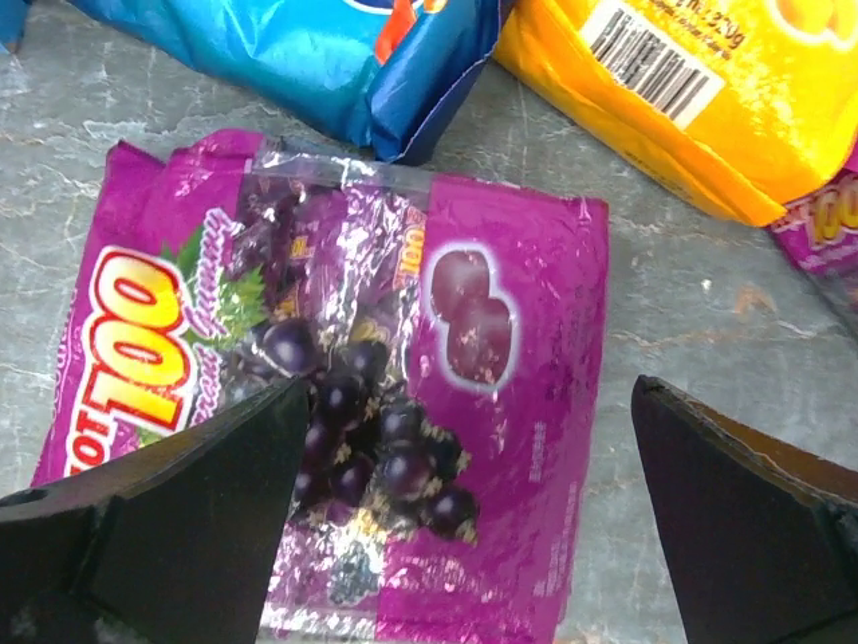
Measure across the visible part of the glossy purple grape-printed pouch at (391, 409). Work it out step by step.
True size ≈ 14.7 cm
Opposite edges: (62, 345), (587, 447)
Size in pixels = sqrt((587 - 62)^2 + (447 - 345)^2) = 535 px
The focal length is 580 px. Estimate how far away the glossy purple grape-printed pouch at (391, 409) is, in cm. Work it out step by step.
Distance from the camera = focal length * true size / size in pixels = 580 * 14.7 / 535 = 15.9 cm
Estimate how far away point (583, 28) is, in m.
0.18
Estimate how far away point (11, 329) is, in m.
0.20
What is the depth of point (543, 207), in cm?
16.1
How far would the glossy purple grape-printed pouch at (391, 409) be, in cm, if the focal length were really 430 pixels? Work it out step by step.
Distance from the camera = focal length * true size / size in pixels = 430 * 14.7 / 535 = 11.8 cm
